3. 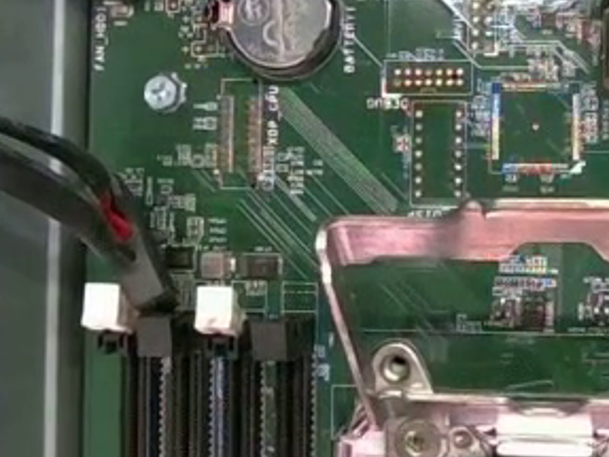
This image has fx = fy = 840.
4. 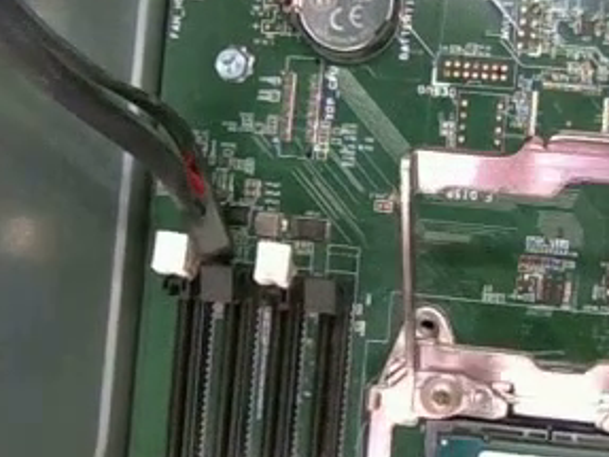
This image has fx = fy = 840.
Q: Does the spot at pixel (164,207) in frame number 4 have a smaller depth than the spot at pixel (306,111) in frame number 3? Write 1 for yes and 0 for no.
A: 0
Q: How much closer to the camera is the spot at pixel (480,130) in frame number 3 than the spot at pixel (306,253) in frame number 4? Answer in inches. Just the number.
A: 1.0
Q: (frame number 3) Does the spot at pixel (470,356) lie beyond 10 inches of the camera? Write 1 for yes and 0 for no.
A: 0
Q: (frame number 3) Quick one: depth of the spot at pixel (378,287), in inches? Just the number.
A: 6.3
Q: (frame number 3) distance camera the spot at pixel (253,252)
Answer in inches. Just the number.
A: 6.5
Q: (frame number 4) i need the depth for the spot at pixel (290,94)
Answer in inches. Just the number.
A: 7.0
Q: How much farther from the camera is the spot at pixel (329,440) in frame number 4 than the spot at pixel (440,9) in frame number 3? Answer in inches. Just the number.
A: 1.1
